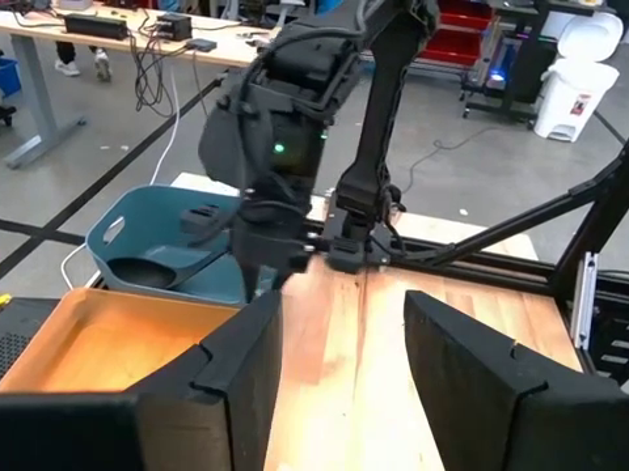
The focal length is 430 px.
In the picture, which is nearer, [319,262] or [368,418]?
[368,418]

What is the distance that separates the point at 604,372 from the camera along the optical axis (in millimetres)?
808

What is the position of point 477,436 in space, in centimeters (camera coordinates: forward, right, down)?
(6.9, 2.7, 3.3)

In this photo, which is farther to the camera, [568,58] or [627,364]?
[568,58]

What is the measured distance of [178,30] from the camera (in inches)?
78.60

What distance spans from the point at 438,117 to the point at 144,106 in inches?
97.49

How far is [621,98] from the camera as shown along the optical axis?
14.163 feet

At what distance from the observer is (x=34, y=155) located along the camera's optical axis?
8.368 ft

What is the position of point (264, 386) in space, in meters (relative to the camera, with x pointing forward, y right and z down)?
(0.083, -0.010, 0.030)

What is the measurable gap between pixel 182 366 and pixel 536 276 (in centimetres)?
82.4

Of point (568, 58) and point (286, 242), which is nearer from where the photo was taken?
point (286, 242)

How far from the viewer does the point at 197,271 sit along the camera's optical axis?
646 mm

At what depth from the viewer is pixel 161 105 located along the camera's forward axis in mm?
3324

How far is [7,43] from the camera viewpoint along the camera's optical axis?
3.368 meters

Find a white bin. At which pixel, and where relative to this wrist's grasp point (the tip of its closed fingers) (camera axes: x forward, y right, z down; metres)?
(577, 90), offset (3.263, 2.066, -1.164)

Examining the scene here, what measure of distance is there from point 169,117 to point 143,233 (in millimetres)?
2798

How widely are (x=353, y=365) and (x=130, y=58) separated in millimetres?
4314

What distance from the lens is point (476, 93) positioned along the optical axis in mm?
4026
